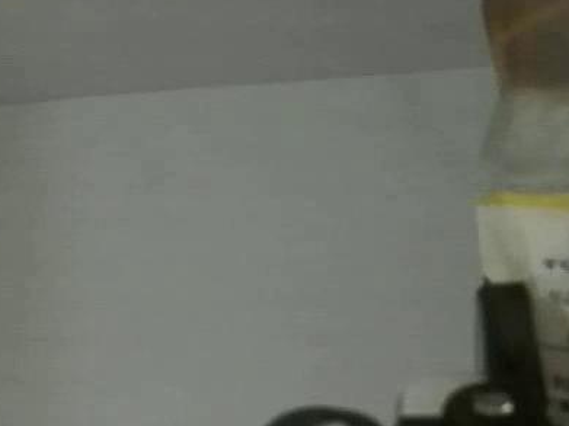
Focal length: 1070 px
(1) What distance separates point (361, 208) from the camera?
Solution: roughly 507 millimeters
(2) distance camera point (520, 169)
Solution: roughly 172 millimeters
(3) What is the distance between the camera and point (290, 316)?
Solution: roughly 503 millimeters
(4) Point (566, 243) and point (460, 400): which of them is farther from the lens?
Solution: point (566, 243)
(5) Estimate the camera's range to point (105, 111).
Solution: roughly 519 millimeters
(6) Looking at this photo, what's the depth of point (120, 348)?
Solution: roughly 507 millimeters
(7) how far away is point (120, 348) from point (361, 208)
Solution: roughly 127 millimeters
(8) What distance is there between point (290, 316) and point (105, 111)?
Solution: roughly 128 millimeters
